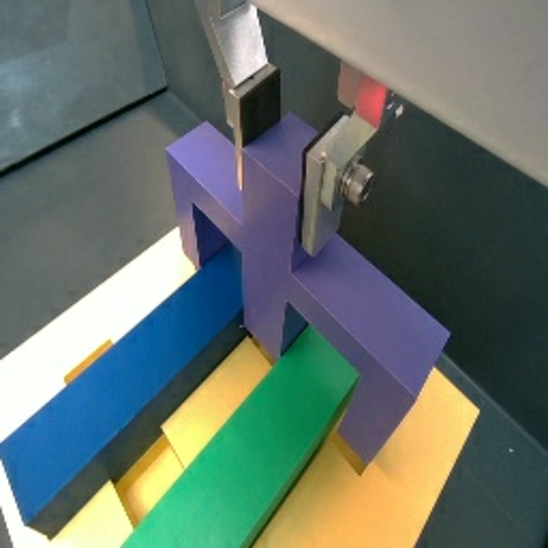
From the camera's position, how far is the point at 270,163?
0.131 m

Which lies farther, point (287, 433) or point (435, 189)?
point (435, 189)

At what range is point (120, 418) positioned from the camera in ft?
0.570

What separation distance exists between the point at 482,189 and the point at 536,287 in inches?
2.48

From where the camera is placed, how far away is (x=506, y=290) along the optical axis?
0.807 feet

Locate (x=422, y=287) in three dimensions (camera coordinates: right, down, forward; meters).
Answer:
(0.135, 0.009, 0.291)

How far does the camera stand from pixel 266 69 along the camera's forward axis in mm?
132

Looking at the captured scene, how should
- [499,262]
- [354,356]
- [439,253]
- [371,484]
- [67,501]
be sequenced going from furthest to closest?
[439,253] > [499,262] > [371,484] > [67,501] > [354,356]

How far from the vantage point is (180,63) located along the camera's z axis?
0.436 metres

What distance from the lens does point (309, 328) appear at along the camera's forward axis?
204 millimetres

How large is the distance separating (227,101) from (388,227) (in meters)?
0.210

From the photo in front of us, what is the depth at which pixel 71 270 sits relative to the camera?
31.9cm

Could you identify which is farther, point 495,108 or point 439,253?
point 439,253

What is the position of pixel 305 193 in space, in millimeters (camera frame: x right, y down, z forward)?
(14, -22, 123)

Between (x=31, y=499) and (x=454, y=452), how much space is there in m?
0.226

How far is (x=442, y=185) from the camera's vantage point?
25.9 centimetres

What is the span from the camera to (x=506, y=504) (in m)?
0.235

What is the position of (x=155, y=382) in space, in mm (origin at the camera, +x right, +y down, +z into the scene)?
(-62, 45, 184)

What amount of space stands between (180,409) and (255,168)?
0.127 meters

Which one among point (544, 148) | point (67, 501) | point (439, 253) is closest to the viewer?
point (544, 148)

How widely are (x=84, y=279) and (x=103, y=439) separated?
0.182 meters

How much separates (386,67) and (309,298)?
0.283 feet

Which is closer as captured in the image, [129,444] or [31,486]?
[31,486]
